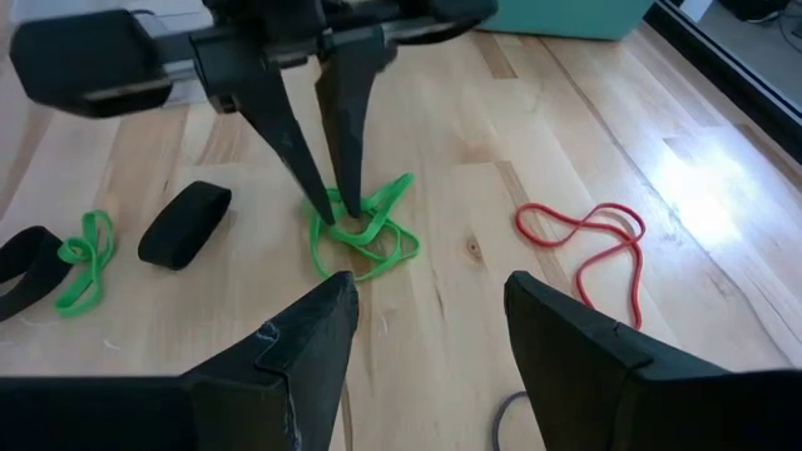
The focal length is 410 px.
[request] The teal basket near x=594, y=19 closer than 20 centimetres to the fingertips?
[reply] No
